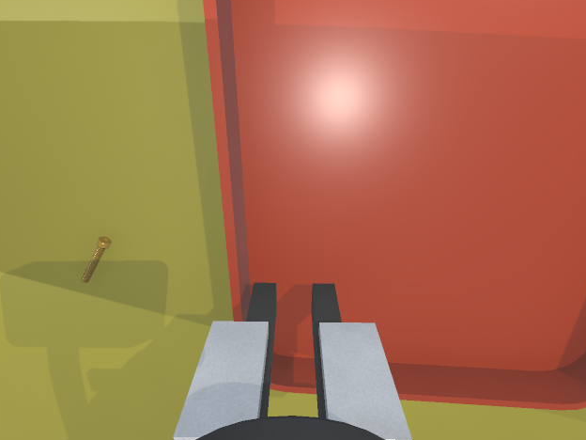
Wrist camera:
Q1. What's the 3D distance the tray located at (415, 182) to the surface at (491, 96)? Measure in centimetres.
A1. 4.3cm

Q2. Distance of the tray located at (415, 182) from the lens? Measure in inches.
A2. 5.6in

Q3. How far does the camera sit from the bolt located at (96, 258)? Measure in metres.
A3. 0.168m

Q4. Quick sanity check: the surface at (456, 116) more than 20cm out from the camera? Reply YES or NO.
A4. NO

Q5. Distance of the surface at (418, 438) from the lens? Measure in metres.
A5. 0.208m

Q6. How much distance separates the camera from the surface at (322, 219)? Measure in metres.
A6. 0.151m

